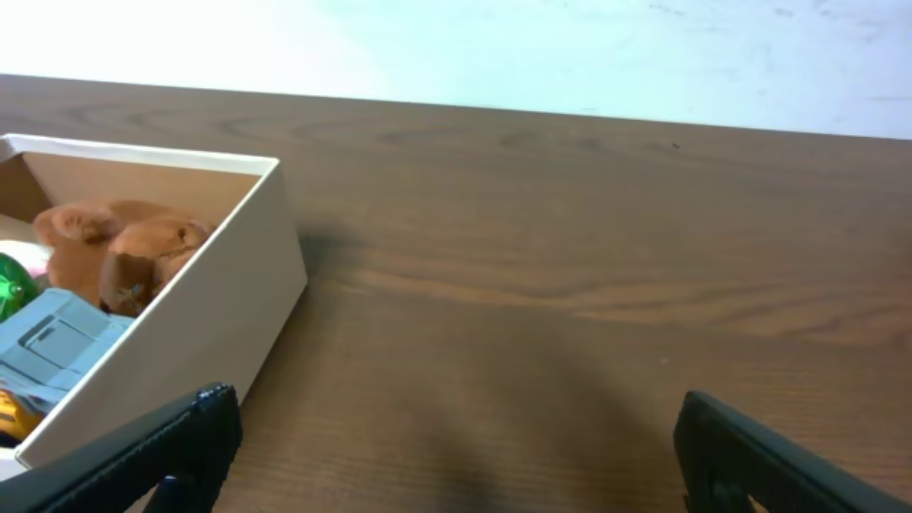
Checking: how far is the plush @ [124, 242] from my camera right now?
Close to 24.3 cm.
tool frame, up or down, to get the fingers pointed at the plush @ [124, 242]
Move down.
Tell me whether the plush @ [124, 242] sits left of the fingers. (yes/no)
yes
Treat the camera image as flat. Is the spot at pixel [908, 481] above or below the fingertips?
The spot at pixel [908, 481] appears below the fingertips in the camera image.
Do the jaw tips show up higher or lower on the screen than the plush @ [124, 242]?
The jaw tips are lower in the image.
